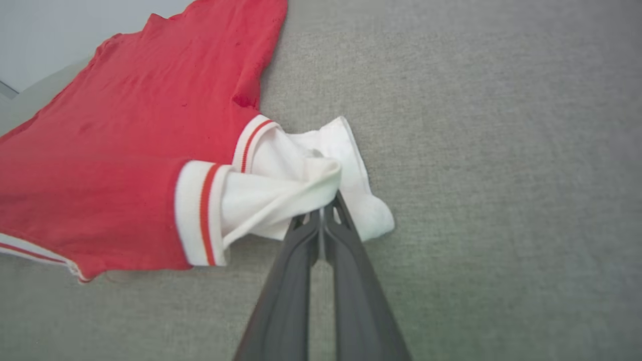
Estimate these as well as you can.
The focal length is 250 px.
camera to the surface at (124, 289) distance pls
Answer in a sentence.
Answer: The scene depth at the surface at (124, 289) is 148 millimeters.
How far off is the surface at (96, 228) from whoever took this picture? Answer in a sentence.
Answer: The surface at (96, 228) lies at roughly 118 millimeters from the camera.
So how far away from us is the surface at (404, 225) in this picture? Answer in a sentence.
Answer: From where the picture was taken, the surface at (404, 225) is about 120 millimeters away.
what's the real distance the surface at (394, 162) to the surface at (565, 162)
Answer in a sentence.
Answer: The direct distance between the surface at (394, 162) and the surface at (565, 162) works out to 80 millimeters.
